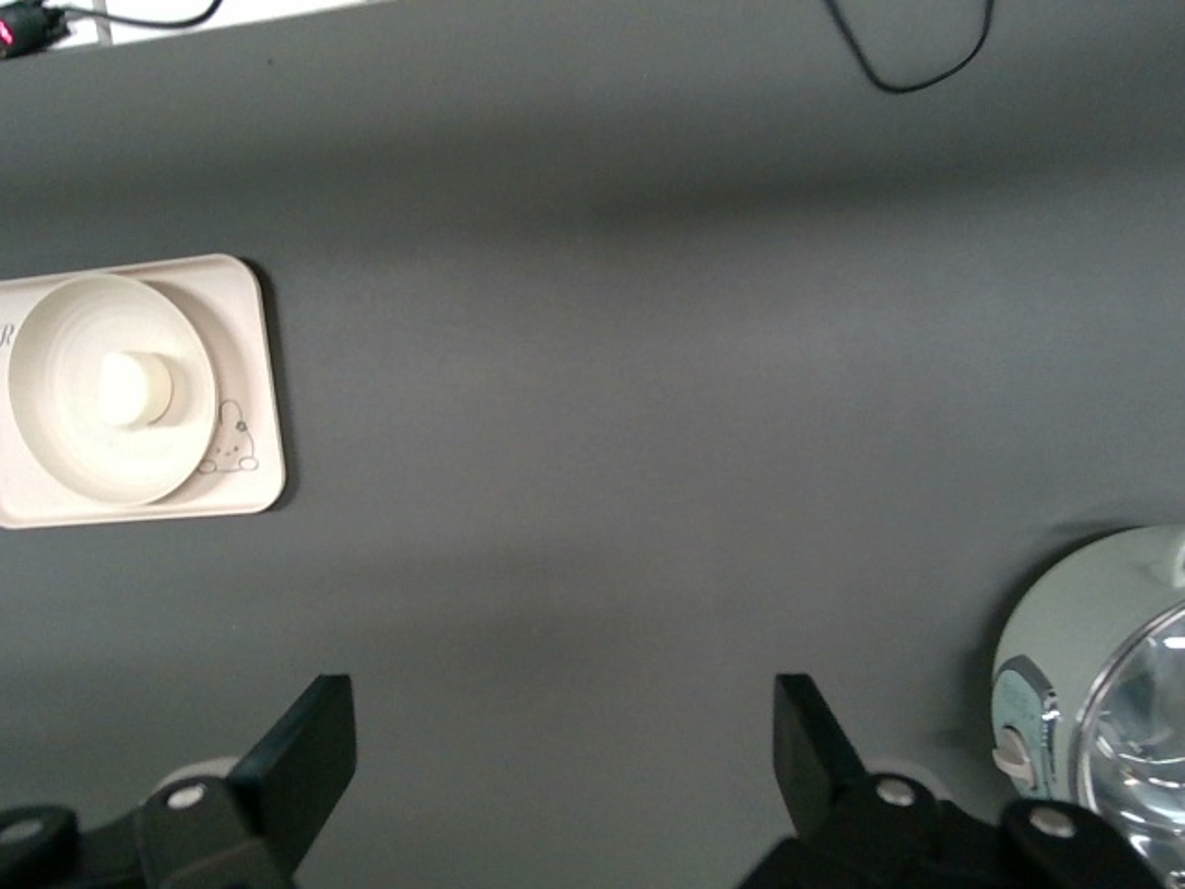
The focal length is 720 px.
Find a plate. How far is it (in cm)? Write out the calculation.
Pixel: (93, 319)
Edge pixels: (32, 310), (193, 471)
Span in pixels = sqrt((193 - 32)^2 + (471 - 310)^2) = 228 px
Actual span: about 19.4 cm
Depth = focal length * actual span / span in pixels = 720 * 19.4 / 228 = 61.3 cm
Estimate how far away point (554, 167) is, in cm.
56.6
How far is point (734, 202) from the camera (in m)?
0.550
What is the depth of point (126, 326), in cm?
62.8
